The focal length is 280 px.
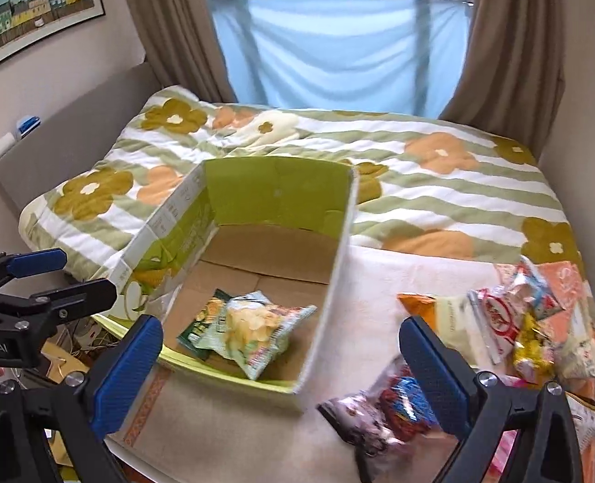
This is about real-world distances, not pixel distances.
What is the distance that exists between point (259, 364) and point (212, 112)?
1285mm

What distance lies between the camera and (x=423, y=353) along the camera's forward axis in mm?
92

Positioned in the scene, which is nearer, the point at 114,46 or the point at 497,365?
the point at 497,365

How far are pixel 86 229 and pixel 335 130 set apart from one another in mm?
996

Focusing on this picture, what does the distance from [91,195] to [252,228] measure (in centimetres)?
70.0

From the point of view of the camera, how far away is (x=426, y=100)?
1.282m

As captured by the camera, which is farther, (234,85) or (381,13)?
(234,85)

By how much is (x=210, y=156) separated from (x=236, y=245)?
2.249 feet

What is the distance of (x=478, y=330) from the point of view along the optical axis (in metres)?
0.327

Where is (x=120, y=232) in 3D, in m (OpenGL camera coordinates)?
(-0.510, 0.026, -0.701)

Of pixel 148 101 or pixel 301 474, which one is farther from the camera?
pixel 148 101

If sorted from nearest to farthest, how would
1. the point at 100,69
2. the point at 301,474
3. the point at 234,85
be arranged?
the point at 301,474 < the point at 100,69 < the point at 234,85

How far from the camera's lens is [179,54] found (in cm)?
118.1

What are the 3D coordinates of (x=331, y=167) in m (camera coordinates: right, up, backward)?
(0.049, 0.106, -0.393)

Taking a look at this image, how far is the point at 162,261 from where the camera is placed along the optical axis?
37.1 cm

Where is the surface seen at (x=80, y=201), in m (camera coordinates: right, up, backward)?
(-0.746, 0.136, -0.757)

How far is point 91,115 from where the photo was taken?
0.957 metres

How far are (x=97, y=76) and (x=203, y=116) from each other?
2.114ft

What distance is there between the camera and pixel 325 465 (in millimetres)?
245

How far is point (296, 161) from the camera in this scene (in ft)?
1.335

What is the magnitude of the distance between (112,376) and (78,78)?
1.505 m

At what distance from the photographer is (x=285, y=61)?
1.303m

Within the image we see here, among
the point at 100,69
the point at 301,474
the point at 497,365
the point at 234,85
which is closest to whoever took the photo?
the point at 301,474
